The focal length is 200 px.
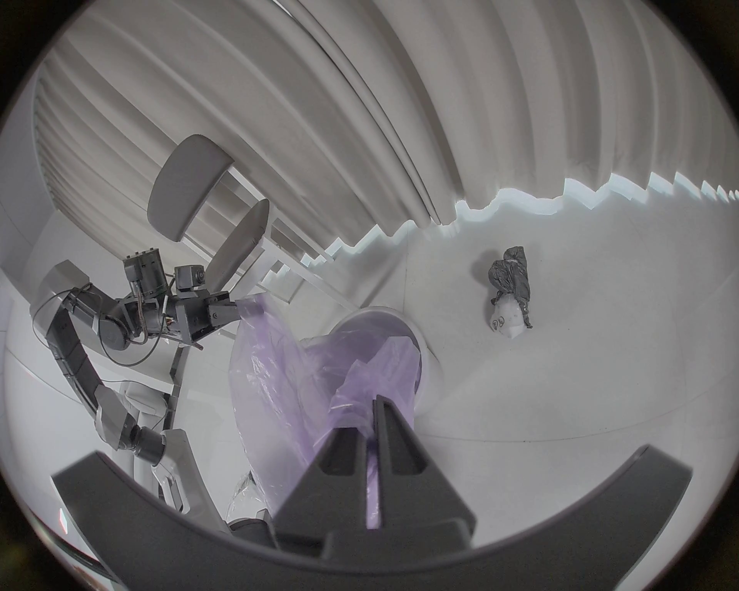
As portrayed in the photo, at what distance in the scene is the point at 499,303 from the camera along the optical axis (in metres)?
0.423

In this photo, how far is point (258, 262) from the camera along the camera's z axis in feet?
1.467

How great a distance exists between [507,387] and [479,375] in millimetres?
70

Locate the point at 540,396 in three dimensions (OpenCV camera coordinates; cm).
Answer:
(37.0, 21.6, 31.8)

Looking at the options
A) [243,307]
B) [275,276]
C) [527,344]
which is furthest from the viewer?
[275,276]

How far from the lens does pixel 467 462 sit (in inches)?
13.13

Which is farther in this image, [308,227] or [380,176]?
[308,227]

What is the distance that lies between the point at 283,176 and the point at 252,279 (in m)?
0.394

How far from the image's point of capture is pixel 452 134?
420 millimetres

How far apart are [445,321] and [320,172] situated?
0.656 meters

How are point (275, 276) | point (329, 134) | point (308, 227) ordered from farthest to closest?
1. point (275, 276)
2. point (308, 227)
3. point (329, 134)

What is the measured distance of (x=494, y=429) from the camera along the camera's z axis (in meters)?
0.340

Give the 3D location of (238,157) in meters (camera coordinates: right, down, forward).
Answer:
(-0.499, -0.531, 0.580)

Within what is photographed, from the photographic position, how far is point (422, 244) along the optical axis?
2.338 ft

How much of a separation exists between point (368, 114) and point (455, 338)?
62.2cm

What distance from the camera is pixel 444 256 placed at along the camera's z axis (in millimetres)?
637

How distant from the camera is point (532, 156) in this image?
0.398m

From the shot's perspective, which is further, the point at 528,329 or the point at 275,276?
the point at 275,276

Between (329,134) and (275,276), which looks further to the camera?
(275,276)

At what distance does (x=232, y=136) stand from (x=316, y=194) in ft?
1.371

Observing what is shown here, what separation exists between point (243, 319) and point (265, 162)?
759 millimetres

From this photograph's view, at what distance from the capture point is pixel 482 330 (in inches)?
18.27

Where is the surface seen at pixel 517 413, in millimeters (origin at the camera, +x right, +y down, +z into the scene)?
(322, 253, 330)
